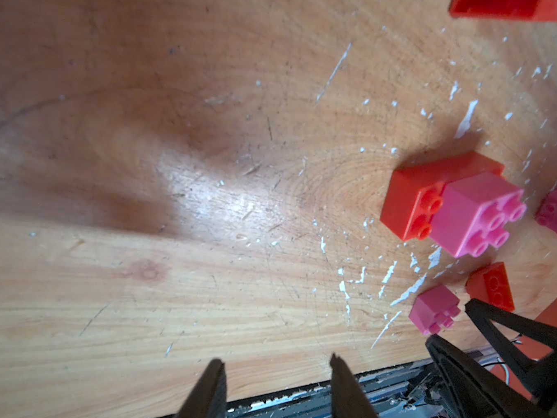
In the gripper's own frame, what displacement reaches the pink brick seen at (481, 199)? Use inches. Right by 3.7 in / up by 1.5 in / forward by 2.1 in.
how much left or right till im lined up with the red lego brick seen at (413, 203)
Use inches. Right by 2.7 in.
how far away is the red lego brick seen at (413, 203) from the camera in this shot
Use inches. Approx. 5.3 in.
